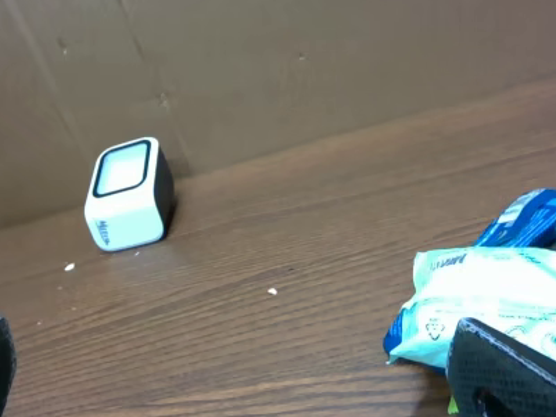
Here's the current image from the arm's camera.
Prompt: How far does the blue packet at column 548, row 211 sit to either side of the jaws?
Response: It comes to 0.215 metres right.

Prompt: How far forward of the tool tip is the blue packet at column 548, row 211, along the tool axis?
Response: Around 0.194 metres forward.

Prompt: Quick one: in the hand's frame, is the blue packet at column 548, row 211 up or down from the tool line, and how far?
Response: It's 0.075 metres down in the gripper's frame.

